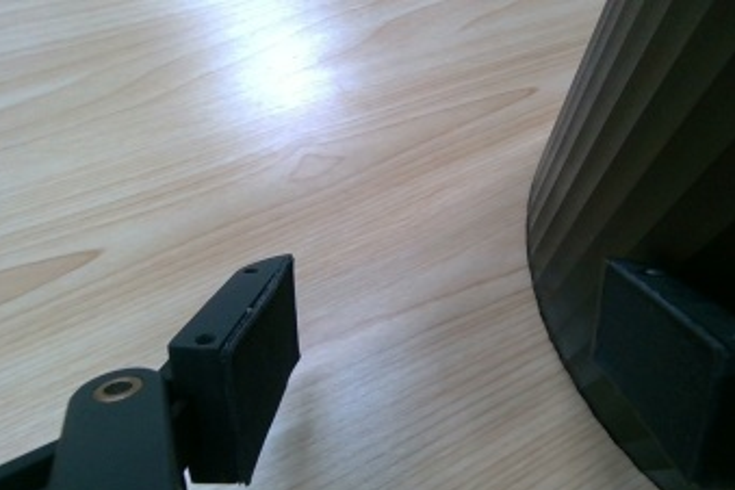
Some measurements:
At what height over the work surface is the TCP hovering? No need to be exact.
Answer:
~3cm
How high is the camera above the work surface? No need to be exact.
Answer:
~13cm
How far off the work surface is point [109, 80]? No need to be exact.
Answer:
~0cm
